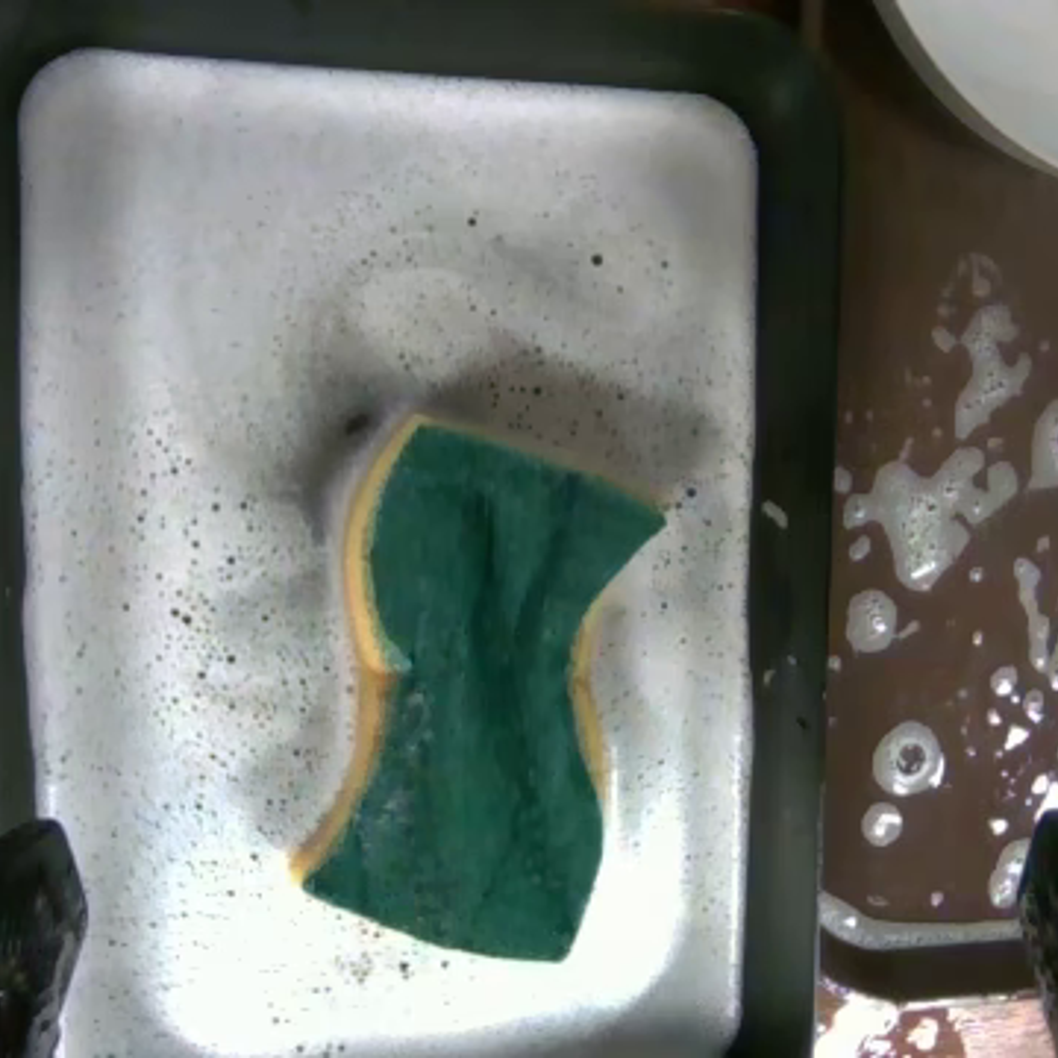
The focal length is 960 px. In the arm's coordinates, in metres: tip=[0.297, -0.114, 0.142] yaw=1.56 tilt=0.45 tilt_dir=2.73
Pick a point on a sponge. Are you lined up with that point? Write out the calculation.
Sponge: at (492, 539)
Going straight down, the gripper lands at: (455, 654)
Gap right in the image ≈ 0.009 m
Gap up in the image ≈ 0.026 m
Image right, in the arm's axes = (cos(yaw), sin(yaw)) = (cos(1.56), sin(1.56)) = (0.011, 1.000)
Image up, in the arm's axes = (-sin(yaw), cos(yaw)) = (-1.000, 0.011)
Move = gap right × image right + gap up × image up = 0.009 × (0.011, 1.000) + 0.026 × (-1.000, 0.011) = (-0.026, 0.009) m
Target = tip + move = (0.297, -0.114) + (-0.026, 0.009) = (0.271, -0.105) m
Length of the move = √((-0.026)² + 0.009²) = 0.028 m
Lined up (within 0.02 m)? 0.028 ≥ 0.02, so no
